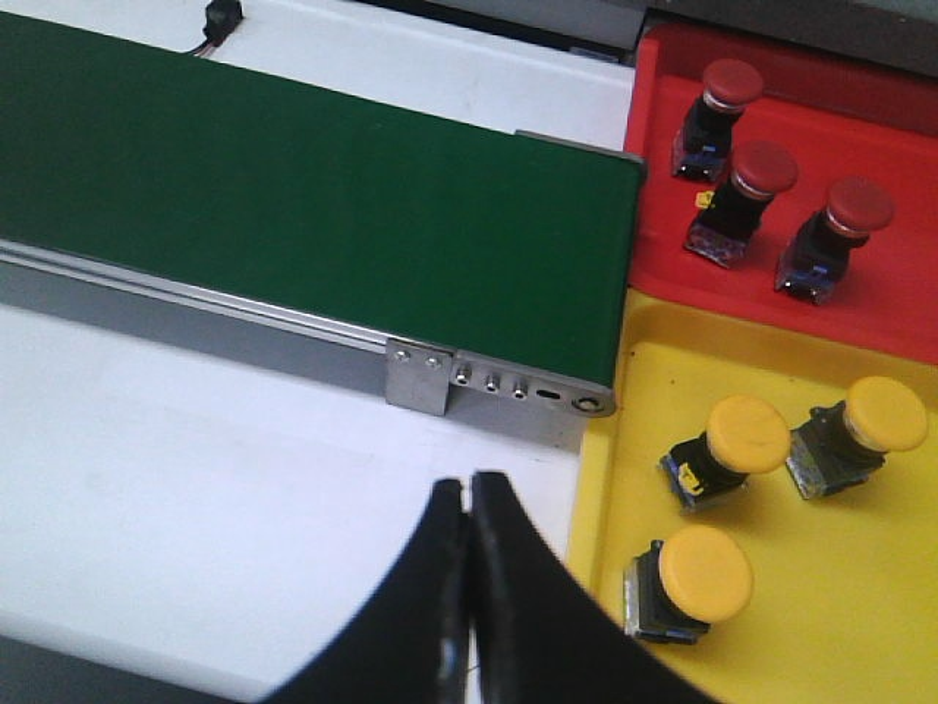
Question: from the fingertips, is the red button at [730, 79] under 210 mm away
Answer: no

Question: I want to know the distance between the gripper fingertips and the yellow tray at [839, 627]. (Unit: millimetres) A rough figure will do.
Answer: 322

Question: Quick one: is the yellow button at [705, 571] leftward of the tool tip?
Answer: no

Question: Vertical misalignment, gripper frame, to the yellow button at [705, 571]: how much and which way? (Unit: millimetres) A rough figure will do. Positive means down.
Answer: +120

Question: 88 mm forward along the gripper axis — would that still leave it short of the yellow button at [705, 571]?
Answer: yes

